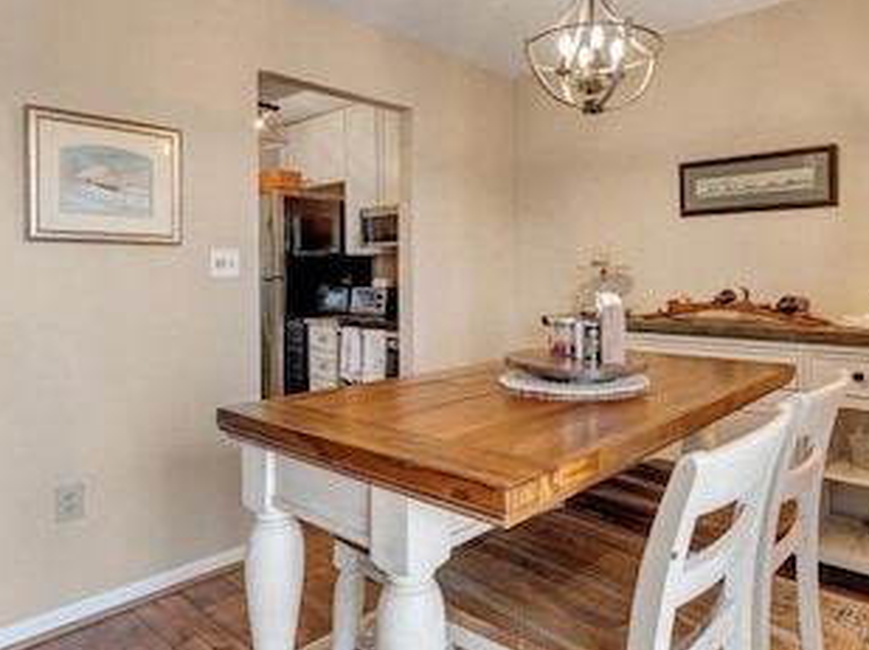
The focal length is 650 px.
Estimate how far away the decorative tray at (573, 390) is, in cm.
143.7
